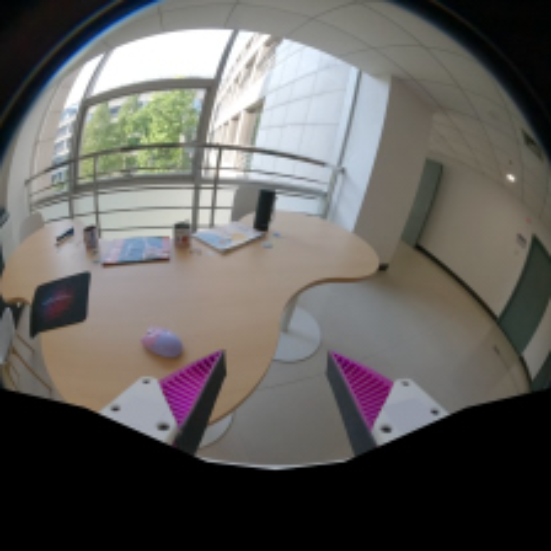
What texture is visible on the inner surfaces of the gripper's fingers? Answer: The inner surfaces of the fingers show a series of magenta ridges.
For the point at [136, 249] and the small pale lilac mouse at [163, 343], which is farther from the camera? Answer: the point at [136, 249]
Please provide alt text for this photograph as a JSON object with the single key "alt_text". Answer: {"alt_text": "Wide-angle view from above a gripper of a curved wooden table holding various items, beside a large window with a metal railing."}
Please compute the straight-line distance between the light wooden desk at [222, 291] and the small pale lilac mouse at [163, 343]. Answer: about 266 millimeters
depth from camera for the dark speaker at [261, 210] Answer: about 1020 millimeters
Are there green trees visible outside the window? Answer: Yes, there are.
